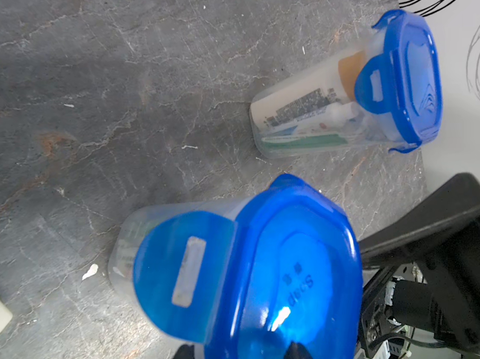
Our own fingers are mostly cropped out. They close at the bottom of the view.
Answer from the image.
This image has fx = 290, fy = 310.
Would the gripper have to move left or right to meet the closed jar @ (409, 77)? right
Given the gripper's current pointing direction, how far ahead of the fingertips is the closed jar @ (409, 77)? 131 mm
